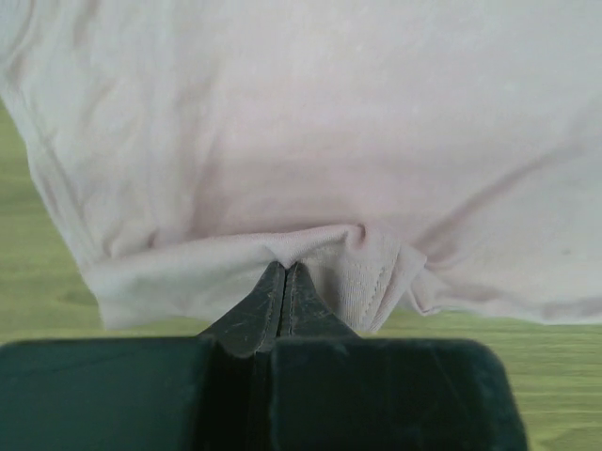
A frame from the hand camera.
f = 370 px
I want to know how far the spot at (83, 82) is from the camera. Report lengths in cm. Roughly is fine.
Roughly 21 cm from the viewpoint.
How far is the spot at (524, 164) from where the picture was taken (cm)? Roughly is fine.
20 cm.
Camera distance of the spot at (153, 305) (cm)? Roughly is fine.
Around 23 cm.
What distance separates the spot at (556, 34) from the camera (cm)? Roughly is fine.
18 cm or so.
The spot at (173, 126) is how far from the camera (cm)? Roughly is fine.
About 21 cm from the camera.
